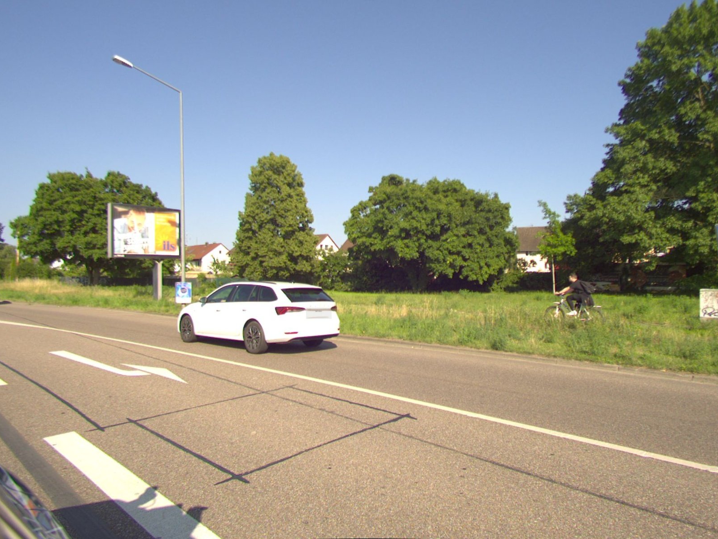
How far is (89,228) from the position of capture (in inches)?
2101

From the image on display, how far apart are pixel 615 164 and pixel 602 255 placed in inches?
286

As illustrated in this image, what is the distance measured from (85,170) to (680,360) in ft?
235

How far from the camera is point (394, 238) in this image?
35697 mm

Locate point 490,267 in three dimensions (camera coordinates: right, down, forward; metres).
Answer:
(10.80, -0.12, 36.29)

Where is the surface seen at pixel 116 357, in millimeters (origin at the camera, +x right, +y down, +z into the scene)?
(-4660, 1649, 8757)

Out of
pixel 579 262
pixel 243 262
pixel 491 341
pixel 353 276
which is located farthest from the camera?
pixel 353 276

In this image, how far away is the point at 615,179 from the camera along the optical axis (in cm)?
3202

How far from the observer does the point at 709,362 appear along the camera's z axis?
6.89 metres

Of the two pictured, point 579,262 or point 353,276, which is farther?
point 353,276

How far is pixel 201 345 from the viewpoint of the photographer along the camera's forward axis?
1056 centimetres

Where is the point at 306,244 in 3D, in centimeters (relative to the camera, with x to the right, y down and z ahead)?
(-566, -271, 4905)

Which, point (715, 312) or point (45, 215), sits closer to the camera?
point (715, 312)

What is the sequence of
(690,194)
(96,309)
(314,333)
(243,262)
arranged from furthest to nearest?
(243,262), (690,194), (96,309), (314,333)

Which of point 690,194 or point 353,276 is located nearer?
point 690,194

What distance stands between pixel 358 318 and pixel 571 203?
30.9m

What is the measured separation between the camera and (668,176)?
33257mm

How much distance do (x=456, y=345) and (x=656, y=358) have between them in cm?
363

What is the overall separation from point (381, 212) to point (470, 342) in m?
28.4

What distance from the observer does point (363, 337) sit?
27.4ft

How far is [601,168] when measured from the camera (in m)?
34.6

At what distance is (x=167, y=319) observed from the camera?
1803 centimetres

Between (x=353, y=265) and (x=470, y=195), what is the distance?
17.7 meters
